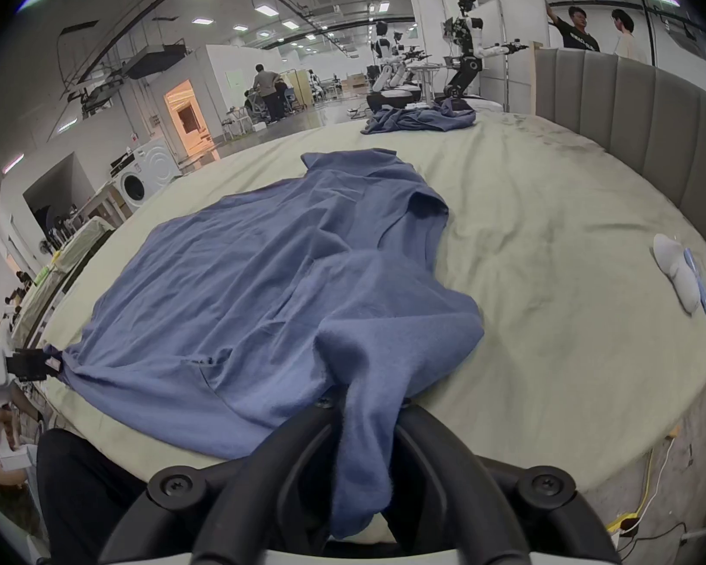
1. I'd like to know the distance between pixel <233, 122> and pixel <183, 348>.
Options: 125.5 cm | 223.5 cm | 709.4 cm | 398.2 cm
709.4 cm
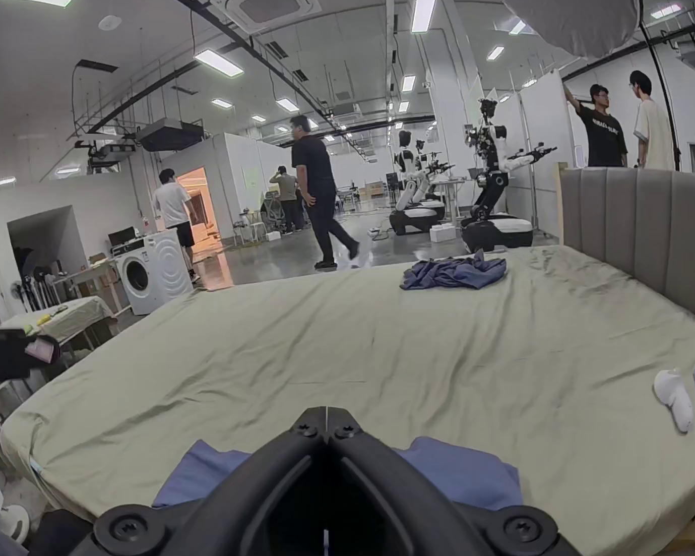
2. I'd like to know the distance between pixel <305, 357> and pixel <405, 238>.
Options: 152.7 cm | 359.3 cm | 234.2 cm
359.3 cm
